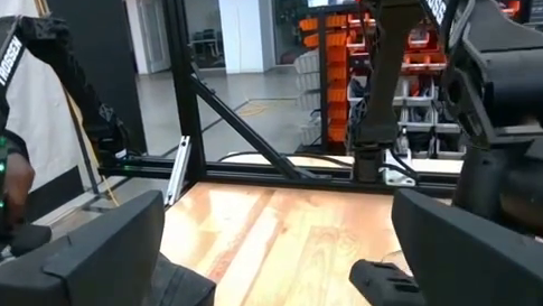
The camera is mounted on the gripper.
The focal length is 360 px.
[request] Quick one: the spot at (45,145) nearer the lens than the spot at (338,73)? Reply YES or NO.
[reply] YES
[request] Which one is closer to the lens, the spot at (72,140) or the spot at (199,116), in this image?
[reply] the spot at (199,116)
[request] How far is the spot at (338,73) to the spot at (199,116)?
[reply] 7.7 feet
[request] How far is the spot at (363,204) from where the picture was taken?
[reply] 2.2 feet
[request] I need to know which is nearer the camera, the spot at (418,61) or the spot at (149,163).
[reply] the spot at (149,163)
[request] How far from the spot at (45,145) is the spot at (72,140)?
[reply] 0.8 feet
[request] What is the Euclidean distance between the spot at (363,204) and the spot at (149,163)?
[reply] 1.7 feet
